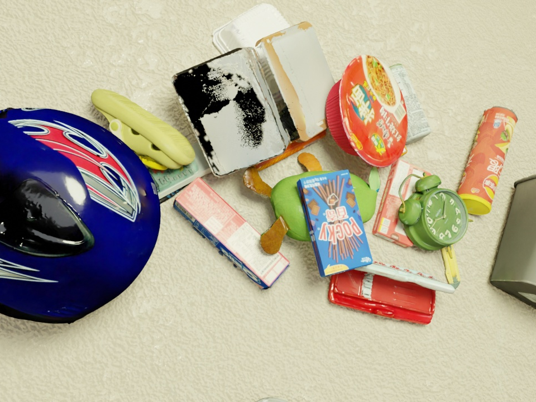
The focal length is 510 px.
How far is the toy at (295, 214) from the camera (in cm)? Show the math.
Endpoints: (261, 235), (376, 200)
Real size ≈ 20.4 cm
Apparent size = √((376 - 261)² + (235 - 200)²) = 120 px
Depth = focal length × real size / apparent size = 510 × 20.4 / 120 = 86.7 cm
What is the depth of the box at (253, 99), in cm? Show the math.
Endpoints: (193, 129), (330, 70)
Real size ≈ 24.3 cm
Apparent size = √((330 - 193)² + (129 - 70)²) = 149 px
Depth = focal length × real size / apparent size = 510 × 24.3 / 149 = 83.2 cm
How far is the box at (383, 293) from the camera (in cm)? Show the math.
Endpoints: (330, 276), (435, 303)
Real size ≈ 18.5 cm
Apparent size = √((435 - 330)² + (303 - 276)²) = 108 px
Depth = focal length × real size / apparent size = 510 × 18.5 / 108 = 87.4 cm
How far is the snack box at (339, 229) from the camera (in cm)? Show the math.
Endpoints: (320, 174), (345, 271)
Real size ≈ 15.8 cm
Apparent size = √((345 - 320)² + (271 - 174)²) = 100 px
Depth = focal length × real size / apparent size = 510 × 15.8 / 100 = 80.6 cm
